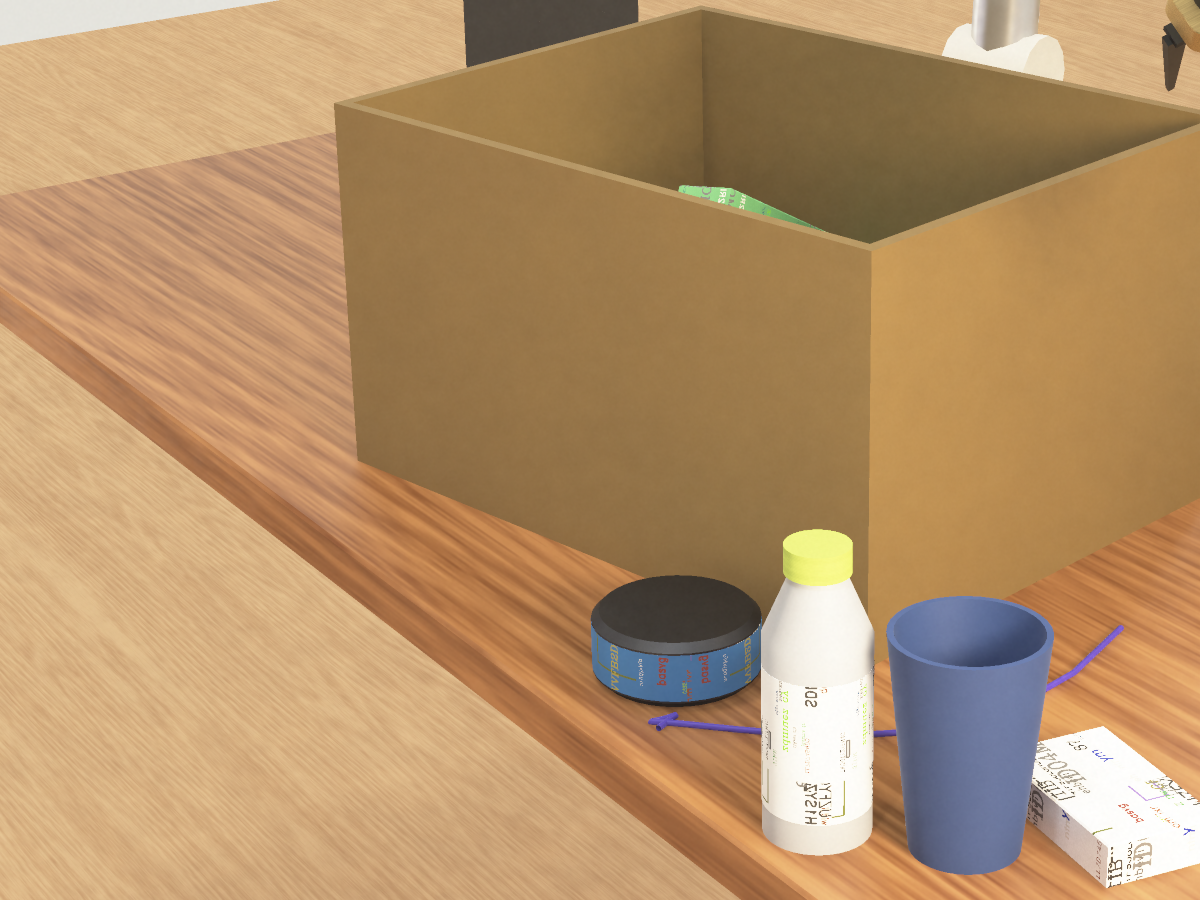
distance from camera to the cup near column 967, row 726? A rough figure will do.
Around 4 feet

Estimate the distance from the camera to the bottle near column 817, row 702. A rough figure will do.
Around 4 feet

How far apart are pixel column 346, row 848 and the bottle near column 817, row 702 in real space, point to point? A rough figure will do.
Around 5 feet

